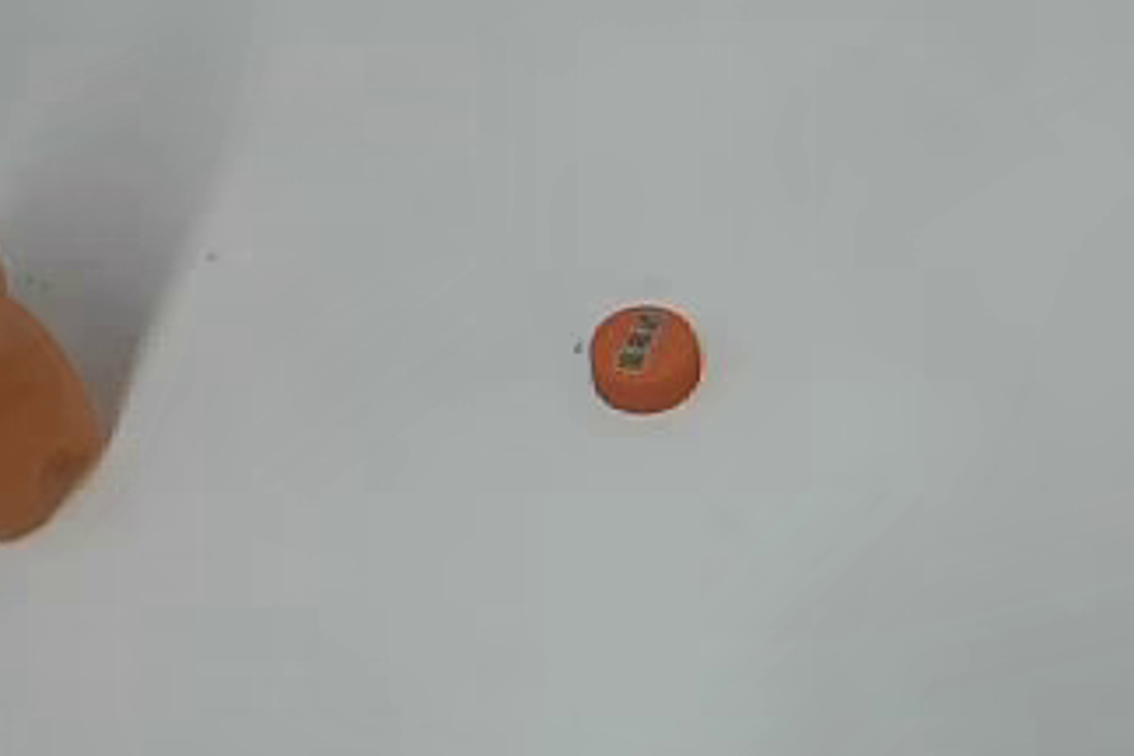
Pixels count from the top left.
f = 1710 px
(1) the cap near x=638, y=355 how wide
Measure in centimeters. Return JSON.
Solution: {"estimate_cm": 2.9}
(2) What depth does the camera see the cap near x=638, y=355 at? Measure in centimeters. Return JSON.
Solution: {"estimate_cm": 44.5}
